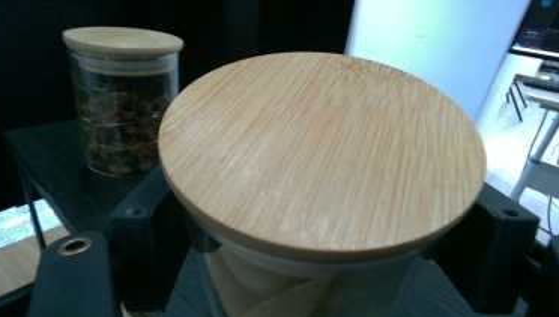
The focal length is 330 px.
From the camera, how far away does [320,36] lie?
1491mm

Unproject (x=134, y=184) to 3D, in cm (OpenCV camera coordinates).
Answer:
(-9.4, 1.6, 21.0)

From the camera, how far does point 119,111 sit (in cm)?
19.7

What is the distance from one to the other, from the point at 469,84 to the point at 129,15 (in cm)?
142.1

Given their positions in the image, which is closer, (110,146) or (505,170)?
(110,146)

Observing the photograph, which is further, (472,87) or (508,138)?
(508,138)

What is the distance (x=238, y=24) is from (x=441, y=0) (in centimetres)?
88.8

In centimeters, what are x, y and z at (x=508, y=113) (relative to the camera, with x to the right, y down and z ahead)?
(245.9, -48.5, 350.5)

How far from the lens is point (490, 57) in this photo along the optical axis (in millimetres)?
1387

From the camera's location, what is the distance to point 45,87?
3.315ft

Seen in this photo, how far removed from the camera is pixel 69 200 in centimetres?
18.9

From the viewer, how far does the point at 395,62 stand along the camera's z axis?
1599mm

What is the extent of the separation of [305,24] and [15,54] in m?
1.087

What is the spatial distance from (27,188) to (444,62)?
1622mm

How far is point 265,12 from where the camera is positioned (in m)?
1.435

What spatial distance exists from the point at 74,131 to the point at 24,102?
959mm

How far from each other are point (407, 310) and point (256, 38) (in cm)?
153.4

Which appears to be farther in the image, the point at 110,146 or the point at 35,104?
the point at 35,104

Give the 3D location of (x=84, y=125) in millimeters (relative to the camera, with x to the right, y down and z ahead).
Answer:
(-124, -21, 206)

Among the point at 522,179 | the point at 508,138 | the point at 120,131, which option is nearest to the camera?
the point at 120,131

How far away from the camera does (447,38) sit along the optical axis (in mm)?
1443

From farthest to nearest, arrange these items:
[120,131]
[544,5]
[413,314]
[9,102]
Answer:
[544,5] → [9,102] → [120,131] → [413,314]

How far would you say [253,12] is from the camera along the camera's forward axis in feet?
4.829
